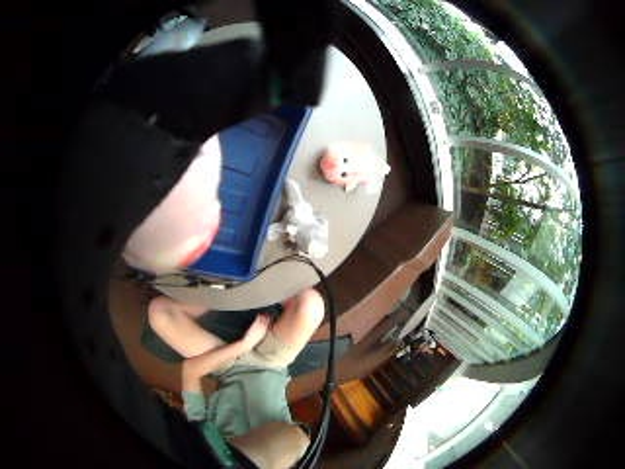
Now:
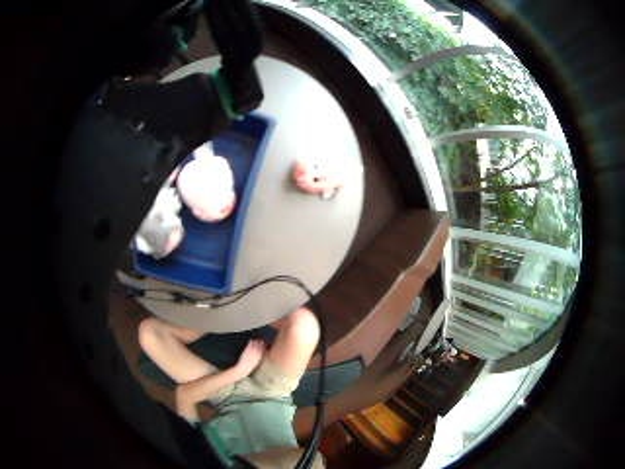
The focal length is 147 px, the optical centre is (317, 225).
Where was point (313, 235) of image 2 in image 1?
[332, 224]
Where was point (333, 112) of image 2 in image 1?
[367, 101]
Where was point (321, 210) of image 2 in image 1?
[342, 200]
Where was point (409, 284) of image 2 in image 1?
[405, 275]
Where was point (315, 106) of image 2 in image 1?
[351, 92]
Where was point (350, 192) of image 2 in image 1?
[372, 188]
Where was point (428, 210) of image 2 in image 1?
[436, 206]
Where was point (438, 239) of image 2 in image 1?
[440, 238]
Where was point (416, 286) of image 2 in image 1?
[411, 277]
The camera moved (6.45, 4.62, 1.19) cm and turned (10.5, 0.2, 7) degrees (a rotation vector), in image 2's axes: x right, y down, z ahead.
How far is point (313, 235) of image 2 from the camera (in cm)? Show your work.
In image 1: (332, 224)
Lens distortion: small
Without the rotation = (332, 224) rotated by (-10.5, -0.2, -7) degrees = (333, 249)
Shift in x = 333 - 313 = 20 px
Pixels from centre = 333 - 317 = 16 px
Depth = (focal length * move right - pixels from centre * move ahead) / shift = (147 * 6.45 - 16 * 1.19) / 20 = (948.15 - 19.04) / 20 = 929.11 / 20 = 46.5 cm
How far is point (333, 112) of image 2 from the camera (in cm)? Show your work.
In image 1: (367, 101)
Lens distortion: too large to triangulate
Depth ~ 44.0 cm
